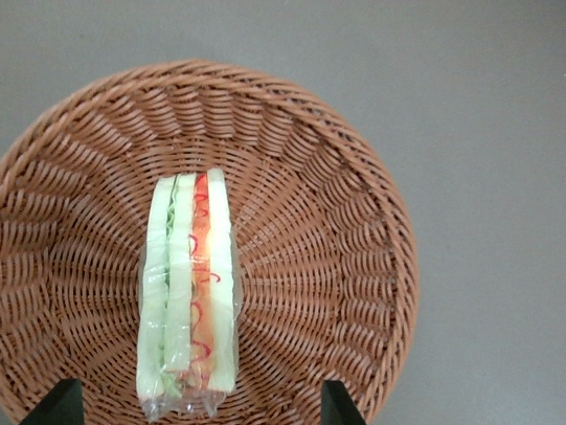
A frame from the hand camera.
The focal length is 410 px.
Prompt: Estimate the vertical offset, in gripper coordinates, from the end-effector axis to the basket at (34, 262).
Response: up by 2.7 centimeters

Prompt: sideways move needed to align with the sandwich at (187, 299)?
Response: left by 1.1 centimeters

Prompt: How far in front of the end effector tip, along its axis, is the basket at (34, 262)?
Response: 13.1 centimeters

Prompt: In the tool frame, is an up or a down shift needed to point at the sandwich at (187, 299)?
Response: up

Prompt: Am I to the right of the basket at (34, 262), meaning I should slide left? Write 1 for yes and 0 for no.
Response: 1

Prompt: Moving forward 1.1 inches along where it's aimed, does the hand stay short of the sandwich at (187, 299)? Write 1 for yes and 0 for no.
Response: 1

